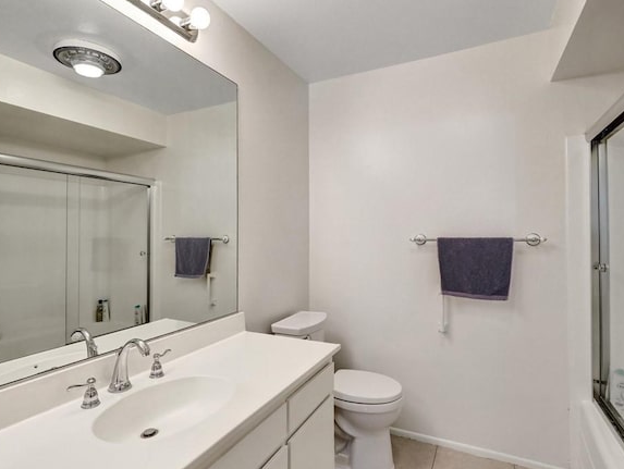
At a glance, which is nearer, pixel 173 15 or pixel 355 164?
pixel 173 15

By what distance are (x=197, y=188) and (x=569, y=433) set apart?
7.33ft

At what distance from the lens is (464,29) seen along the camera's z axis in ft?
6.10

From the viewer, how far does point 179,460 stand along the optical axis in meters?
0.71

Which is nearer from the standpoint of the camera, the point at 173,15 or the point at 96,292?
the point at 96,292

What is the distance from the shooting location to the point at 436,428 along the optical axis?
2128mm

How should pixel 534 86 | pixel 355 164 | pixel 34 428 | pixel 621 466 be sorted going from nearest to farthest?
pixel 34 428 → pixel 621 466 → pixel 534 86 → pixel 355 164

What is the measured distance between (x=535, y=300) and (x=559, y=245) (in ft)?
1.05

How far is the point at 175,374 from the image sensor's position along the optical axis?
1182 millimetres

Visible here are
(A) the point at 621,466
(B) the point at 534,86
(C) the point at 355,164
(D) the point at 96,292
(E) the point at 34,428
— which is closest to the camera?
(E) the point at 34,428

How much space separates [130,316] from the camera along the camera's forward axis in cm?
123

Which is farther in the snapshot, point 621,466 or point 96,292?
point 621,466

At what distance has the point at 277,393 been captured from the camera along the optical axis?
1.04 meters

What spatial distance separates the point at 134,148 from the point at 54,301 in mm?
578

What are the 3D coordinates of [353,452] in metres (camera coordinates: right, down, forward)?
(0.22, 1.15, 1.87)

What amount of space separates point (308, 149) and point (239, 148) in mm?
815

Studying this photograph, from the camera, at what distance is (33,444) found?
0.77m

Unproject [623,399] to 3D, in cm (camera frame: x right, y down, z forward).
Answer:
(140, 75, 164)

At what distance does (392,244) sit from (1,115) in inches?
76.1

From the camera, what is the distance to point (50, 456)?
728 mm

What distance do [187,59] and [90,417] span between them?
1.36 meters

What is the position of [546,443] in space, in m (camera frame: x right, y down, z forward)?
(1.23, 1.10, 1.90)

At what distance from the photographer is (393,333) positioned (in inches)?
87.9
